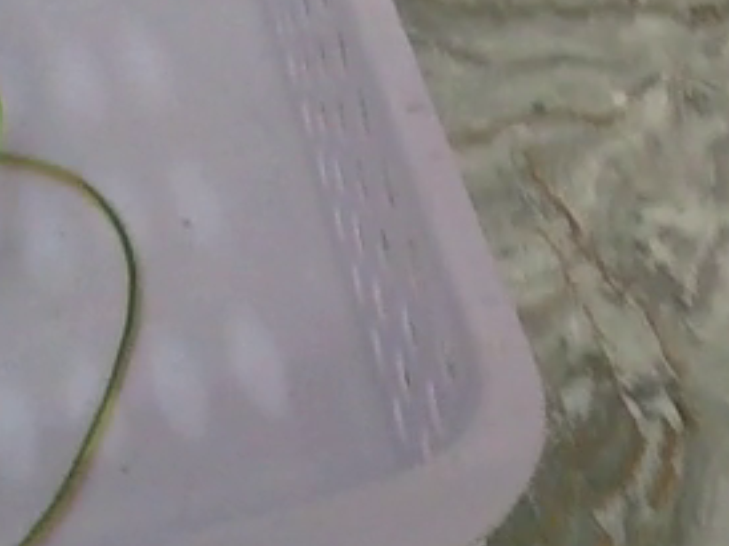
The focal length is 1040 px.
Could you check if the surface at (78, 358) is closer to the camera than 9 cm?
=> No.
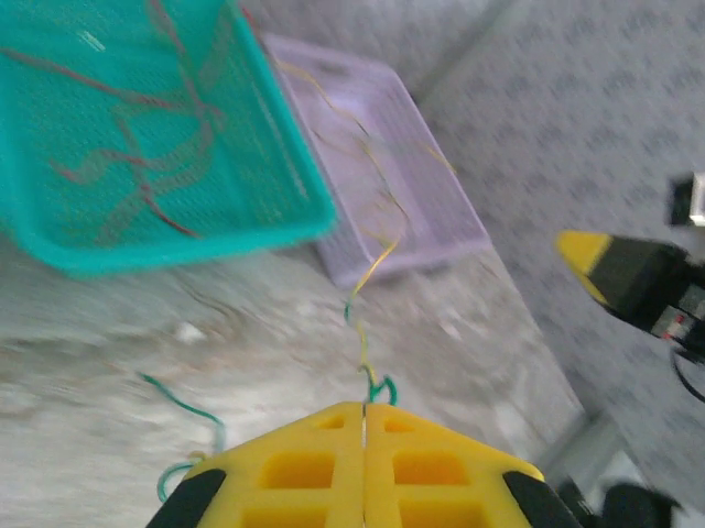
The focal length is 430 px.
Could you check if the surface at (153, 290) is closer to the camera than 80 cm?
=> Yes.
